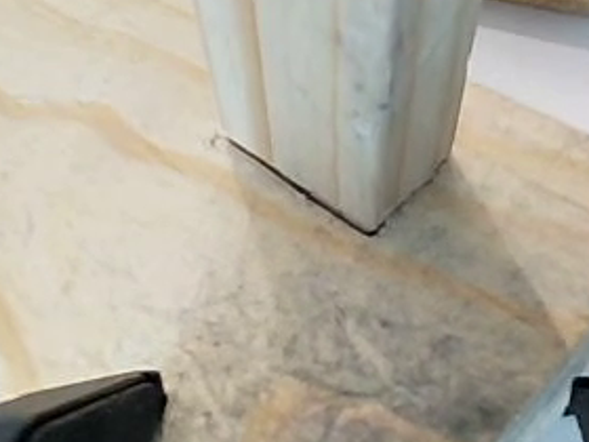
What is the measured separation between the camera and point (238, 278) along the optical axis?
11.1 centimetres

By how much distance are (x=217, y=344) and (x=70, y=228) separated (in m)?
0.041

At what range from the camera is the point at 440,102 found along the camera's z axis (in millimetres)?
102

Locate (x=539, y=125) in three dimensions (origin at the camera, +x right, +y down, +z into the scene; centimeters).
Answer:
(4.5, -1.7, 11.8)

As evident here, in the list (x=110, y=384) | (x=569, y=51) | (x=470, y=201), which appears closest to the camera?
(x=110, y=384)

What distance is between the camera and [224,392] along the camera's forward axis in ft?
0.323

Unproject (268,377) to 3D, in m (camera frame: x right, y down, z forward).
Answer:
(-0.004, 0.025, 0.098)

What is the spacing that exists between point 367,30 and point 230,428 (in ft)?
0.193

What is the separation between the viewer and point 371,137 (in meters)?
0.097

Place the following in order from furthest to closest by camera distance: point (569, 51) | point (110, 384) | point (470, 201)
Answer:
1. point (569, 51)
2. point (470, 201)
3. point (110, 384)

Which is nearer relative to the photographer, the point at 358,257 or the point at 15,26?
the point at 358,257

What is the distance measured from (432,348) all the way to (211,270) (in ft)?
0.138

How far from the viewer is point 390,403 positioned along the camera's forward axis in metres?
0.090

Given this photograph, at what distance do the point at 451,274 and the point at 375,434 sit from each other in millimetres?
29

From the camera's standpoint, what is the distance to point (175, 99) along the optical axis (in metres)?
0.140

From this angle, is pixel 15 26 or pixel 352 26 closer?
pixel 352 26

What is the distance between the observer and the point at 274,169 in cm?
12.1

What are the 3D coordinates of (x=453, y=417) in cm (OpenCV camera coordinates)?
(2.3, 2.8, 8.7)

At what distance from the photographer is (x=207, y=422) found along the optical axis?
3.78 inches

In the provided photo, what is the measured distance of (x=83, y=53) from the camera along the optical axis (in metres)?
0.162

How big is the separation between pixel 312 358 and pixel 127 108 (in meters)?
0.072

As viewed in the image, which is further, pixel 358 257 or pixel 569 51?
pixel 569 51

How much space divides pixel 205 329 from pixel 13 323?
36 millimetres
